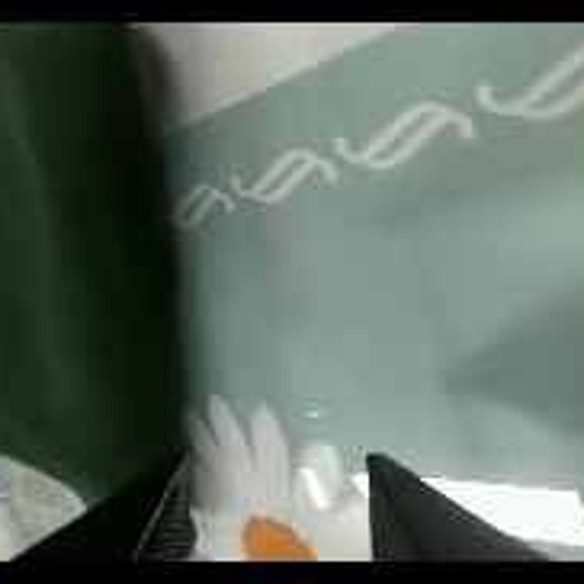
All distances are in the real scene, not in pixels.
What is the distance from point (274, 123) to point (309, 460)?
0.097m

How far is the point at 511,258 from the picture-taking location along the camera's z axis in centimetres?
14.6

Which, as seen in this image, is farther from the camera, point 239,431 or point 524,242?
point 239,431

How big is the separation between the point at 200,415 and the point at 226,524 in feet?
0.149

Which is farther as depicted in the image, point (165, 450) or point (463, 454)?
point (165, 450)

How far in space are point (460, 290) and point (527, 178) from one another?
0.029m

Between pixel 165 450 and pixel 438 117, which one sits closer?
pixel 438 117

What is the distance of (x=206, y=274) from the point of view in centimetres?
21.7

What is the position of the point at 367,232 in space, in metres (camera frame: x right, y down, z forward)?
(0.017, -0.013, 0.169)

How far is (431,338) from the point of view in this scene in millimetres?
166

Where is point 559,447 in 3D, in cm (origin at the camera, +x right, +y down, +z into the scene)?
(5.5, 3.2, 15.2)

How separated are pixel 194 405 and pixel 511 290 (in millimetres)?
132

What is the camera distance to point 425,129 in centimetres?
15.0

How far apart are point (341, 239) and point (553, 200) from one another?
0.173 ft

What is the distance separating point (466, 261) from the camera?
0.153m

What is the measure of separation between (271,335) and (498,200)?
0.083 meters

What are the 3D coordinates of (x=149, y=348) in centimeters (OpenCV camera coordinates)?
(-4.5, 1.8, 22.9)

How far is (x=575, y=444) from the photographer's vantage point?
0.149 m

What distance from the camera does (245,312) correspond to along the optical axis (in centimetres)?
21.0

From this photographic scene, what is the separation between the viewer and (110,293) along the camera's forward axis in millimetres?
219

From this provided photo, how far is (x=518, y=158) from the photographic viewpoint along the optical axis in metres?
0.138
